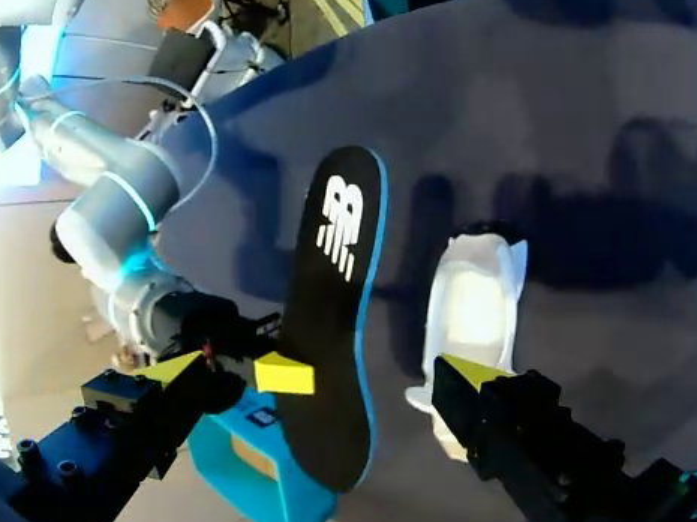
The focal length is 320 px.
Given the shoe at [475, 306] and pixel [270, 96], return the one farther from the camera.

Pixel [270, 96], it's more distant.

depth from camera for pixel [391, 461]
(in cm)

It's roughly 45.6 centimetres from the lens.

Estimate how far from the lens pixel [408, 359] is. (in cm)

Looks like 42.2 centimetres.

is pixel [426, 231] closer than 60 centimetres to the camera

Yep

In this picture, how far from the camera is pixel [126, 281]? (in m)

Estimated at 0.302 metres.

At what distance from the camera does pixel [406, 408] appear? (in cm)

It's roughly 43.1 centimetres from the lens.

